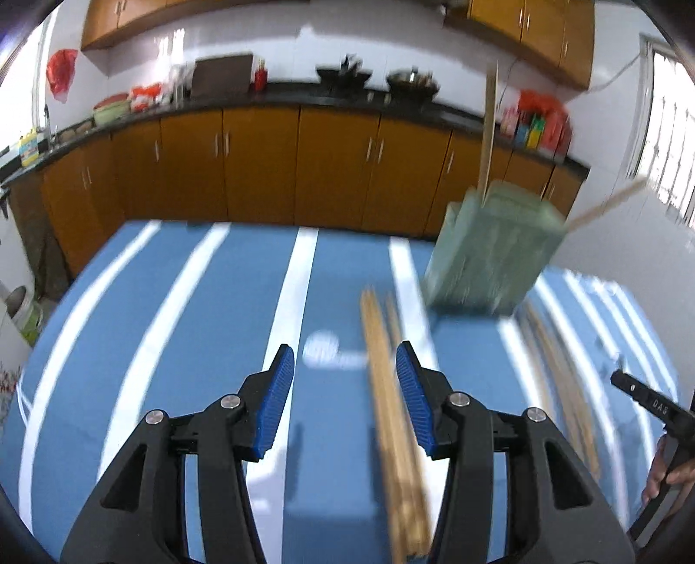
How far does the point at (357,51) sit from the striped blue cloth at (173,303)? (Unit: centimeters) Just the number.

183.0

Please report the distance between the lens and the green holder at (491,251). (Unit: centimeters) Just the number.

23.6

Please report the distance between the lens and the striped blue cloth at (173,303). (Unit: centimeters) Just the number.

25.3

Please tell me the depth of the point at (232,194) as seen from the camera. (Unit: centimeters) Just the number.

131.4

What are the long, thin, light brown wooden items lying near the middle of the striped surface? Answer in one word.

Sticks

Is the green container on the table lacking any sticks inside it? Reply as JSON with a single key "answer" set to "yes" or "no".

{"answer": "no"}

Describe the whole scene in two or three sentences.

A two-fingered black gripper with blue pads reaches over a table covered in a blue and white striped cloth, where several wooden sticks lie beside a green container with more sticks in it. Behind the table is a kitchen with brown cabinets, a dark countertop and white tiled walls. At the right edge, a person's hand holds another black device.

